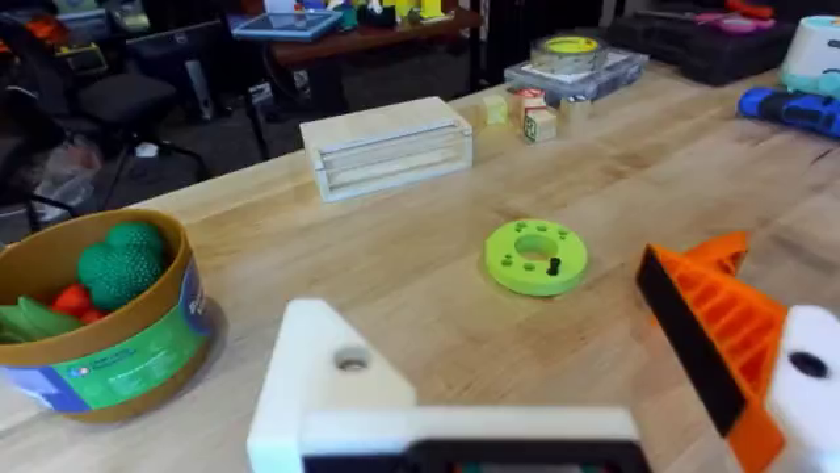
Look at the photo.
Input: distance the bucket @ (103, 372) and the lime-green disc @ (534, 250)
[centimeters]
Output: 34.7 cm.
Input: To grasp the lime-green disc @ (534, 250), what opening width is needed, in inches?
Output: 3.4 in.
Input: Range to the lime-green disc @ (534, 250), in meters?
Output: 0.446 m.
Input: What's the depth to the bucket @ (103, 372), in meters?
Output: 0.295 m.
